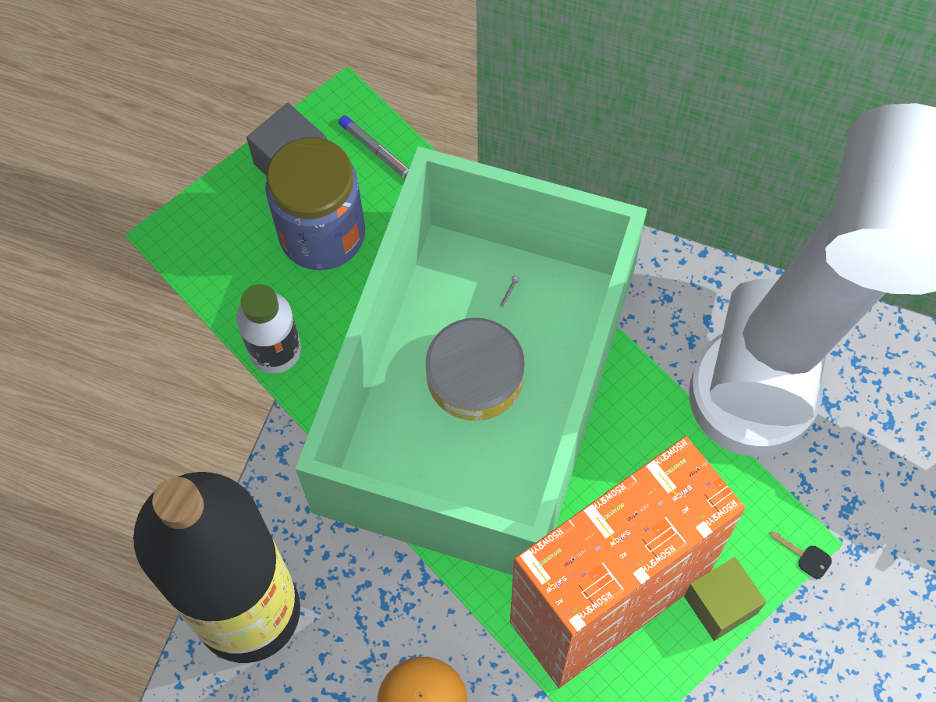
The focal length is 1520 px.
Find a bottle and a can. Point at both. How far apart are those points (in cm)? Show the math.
Bottle: pixel (218, 565), depth ≈ 101.0 cm
Can: pixel (475, 369), depth ≈ 129.1 cm
Gap in the image plane ≈ 21.5 cm
Depth gap = 129.1 − 101.0 = 28.1 cm
Straight-line distance = √(gap in the image plane² + depth gap²) = √(21.5² + 28.1²) = 35.4 cm
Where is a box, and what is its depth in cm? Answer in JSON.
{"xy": [621, 560], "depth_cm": 105.3}
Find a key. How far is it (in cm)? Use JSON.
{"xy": [808, 558], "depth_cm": 126.0}
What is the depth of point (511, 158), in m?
1.91
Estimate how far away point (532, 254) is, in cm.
137.0
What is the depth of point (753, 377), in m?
1.18
